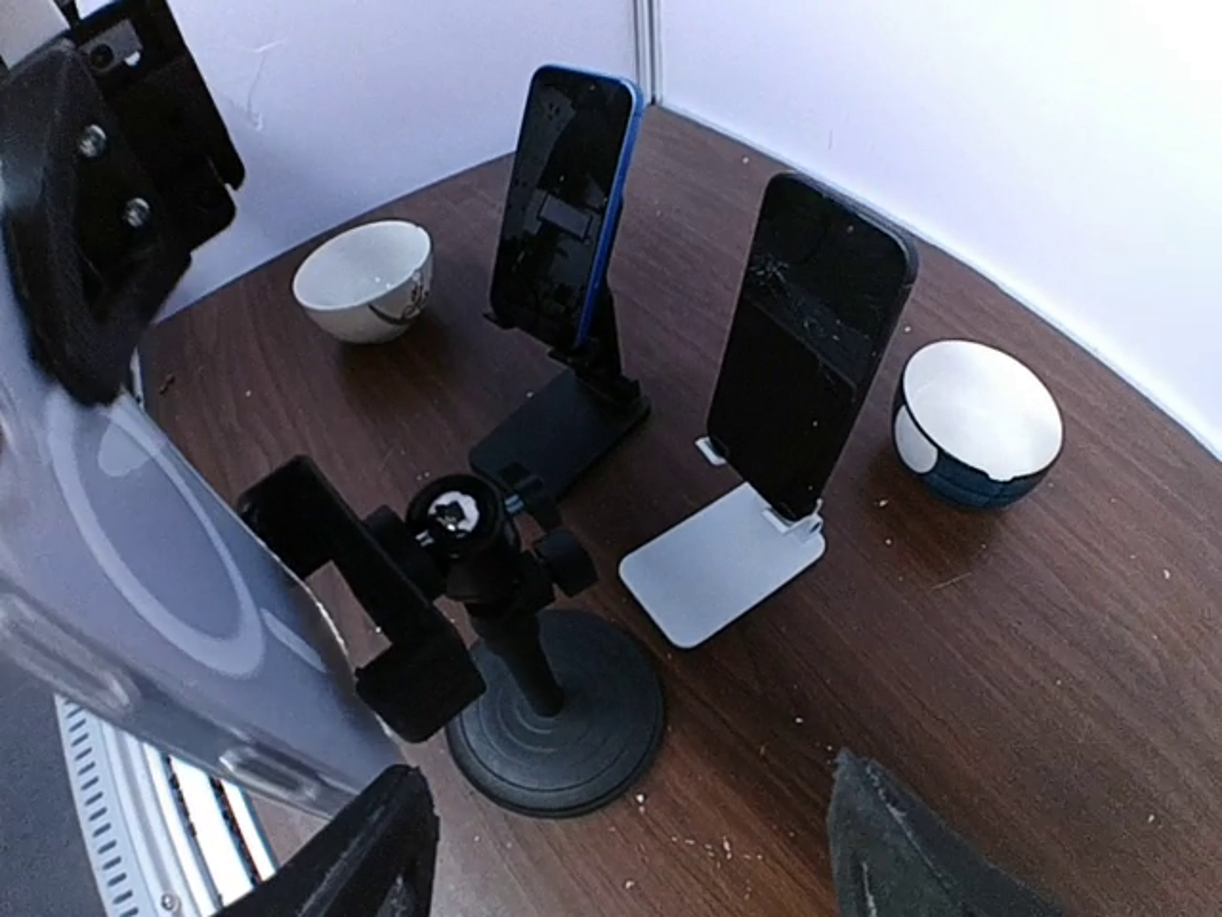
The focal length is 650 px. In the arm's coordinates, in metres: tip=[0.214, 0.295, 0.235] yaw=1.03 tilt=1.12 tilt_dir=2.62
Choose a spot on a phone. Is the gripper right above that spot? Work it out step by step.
Phone: pixel (829, 276)
Where the gripper would land: (648, 879)
Error right in the image ≈ 0.075 m
Error up in the image ≈ 0.179 m
Image right, in the arm's axes = (cos(yaw), sin(yaw)) = (cos(1.03), sin(1.03)) = (0.515, 0.857)
Image up, in the arm's axes = (-sin(yaw), cos(yaw)) = (-0.857, 0.515)
Move = error right · image right + error up · image up = 0.075 · (0.515, 0.857) + 0.179 · (-0.857, 0.515) = (-0.115, 0.156) m
New position = tip + move = (0.214, 0.295) + (-0.115, 0.156) = (0.099, 0.451) m
Length of the move = √((-0.115)² + 0.156²) = 0.194 m
Lined up (within 0.02 m)? 0.194 ≥ 0.02, so no
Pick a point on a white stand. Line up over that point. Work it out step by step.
White stand: pixel (707, 572)
Where the gripper would land: (648, 879)
Error right in the image ≈ 0.036 m
Error up in the image ≈ 0.165 m
Image right, in the arm's axes = (cos(yaw), sin(yaw)) = (cos(1.03), sin(1.03)) = (0.515, 0.857)
Image up, in the arm's axes = (-sin(yaw), cos(yaw)) = (-0.857, 0.515)
Move = error right · image right + error up · image up = 0.036 · (0.515, 0.857) + 0.165 · (-0.857, 0.515) = (-0.123, 0.116) m
New position = tip + move = (0.214, 0.295) + (-0.123, 0.116) = (0.091, 0.411) m
Length of the move = √((-0.123)² + 0.116²) = 0.169 m
Lined up already (within 0.02 m)? 0.169 ≥ 0.02, so no
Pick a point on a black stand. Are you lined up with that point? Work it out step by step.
Black stand: pixel (587, 409)
Where the gripper would land: (648, 879)
Error right in the image ≈ -0.034 m
Error up in the image ≈ 0.290 m
Image right, in the arm's axes = (cos(yaw), sin(yaw)) = (cos(1.03), sin(1.03)) = (0.515, 0.857)
Image up, in the arm's axes = (-sin(yaw), cos(yaw)) = (-0.857, 0.515)
Move = error right · image right + error up · image up = -0.034 · (0.515, 0.857) + 0.290 · (-0.857, 0.515) = (-0.266, 0.120) m
New position = tip + move = (0.214, 0.295) + (-0.266, 0.120) = (-0.052, 0.415) m
Length of the move = √((-0.266)² + 0.120²) = 0.292 m
Lined up (within 0.02 m)? 0.292 ≥ 0.02, so no
